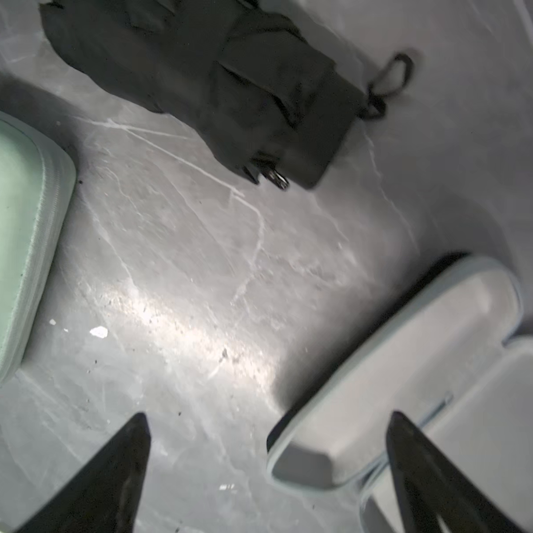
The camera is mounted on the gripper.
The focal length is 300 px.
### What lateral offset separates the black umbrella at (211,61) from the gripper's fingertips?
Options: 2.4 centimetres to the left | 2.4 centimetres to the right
2.4 centimetres to the left

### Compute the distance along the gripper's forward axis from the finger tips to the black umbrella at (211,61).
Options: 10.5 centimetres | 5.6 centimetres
10.5 centimetres

